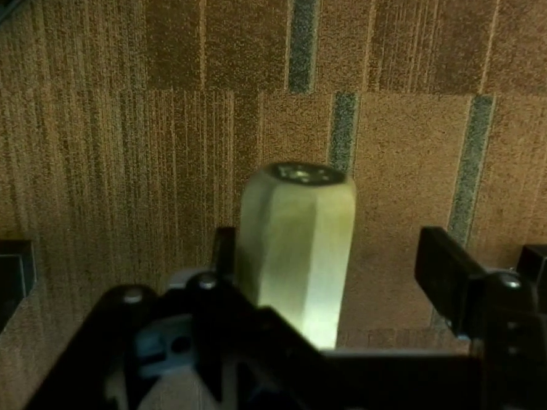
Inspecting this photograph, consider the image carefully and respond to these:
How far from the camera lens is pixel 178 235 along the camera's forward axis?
1.010m

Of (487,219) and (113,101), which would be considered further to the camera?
(487,219)

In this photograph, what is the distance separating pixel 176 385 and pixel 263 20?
0.918m

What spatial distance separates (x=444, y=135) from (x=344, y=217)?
98.0 centimetres

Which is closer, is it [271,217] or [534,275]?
[271,217]

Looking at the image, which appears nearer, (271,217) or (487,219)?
(271,217)

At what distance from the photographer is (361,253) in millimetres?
1108

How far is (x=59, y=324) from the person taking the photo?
103.7 centimetres

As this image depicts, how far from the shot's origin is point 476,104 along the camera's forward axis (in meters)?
1.010

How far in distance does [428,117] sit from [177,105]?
538 millimetres

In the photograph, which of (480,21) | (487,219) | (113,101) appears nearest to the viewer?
(113,101)

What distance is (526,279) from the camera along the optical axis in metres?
1.177

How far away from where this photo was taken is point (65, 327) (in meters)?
1.041

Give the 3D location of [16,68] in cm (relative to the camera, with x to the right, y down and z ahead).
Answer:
(-49.1, -26.2, 83.2)

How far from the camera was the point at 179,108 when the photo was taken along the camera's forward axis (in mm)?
909

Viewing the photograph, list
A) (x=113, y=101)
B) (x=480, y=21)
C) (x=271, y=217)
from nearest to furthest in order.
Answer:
1. (x=271, y=217)
2. (x=113, y=101)
3. (x=480, y=21)

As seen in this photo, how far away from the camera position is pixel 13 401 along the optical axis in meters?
1.086

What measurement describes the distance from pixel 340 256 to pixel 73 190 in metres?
0.921

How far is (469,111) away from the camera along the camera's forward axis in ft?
3.327

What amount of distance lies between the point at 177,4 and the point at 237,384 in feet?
2.837

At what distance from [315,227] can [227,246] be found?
3.3cm

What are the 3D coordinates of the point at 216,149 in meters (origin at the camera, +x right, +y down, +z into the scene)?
(-0.121, -0.118, 0.952)

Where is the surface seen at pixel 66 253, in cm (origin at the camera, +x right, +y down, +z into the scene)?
(-46.0, 10.9, 98.1)
